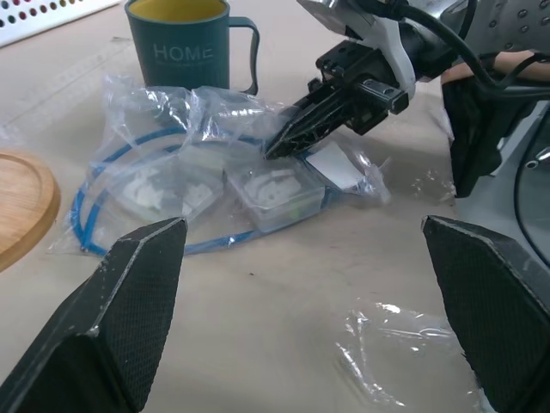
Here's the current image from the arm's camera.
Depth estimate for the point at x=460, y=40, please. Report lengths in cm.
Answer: The depth is 20.4 cm.
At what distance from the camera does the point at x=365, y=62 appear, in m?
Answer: Close to 0.216 m.
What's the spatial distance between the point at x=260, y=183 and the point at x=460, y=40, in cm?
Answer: Around 15.2 cm, point to point.
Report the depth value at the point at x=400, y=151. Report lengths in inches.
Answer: Its depth is about 10.8 in.
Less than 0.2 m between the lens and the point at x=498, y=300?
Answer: yes
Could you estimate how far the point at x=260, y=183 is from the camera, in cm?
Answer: 23.4 cm, roughly.
